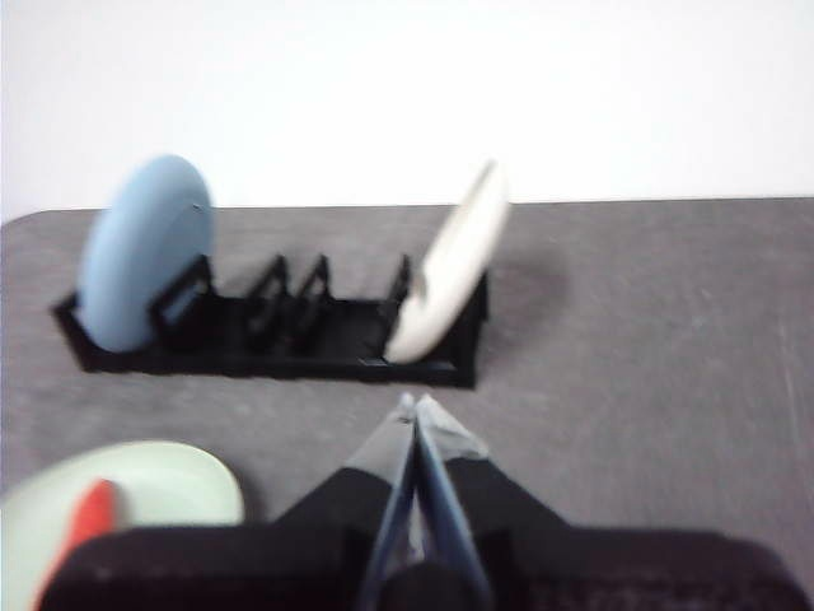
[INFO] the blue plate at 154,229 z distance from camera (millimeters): 488
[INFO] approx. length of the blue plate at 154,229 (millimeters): 172
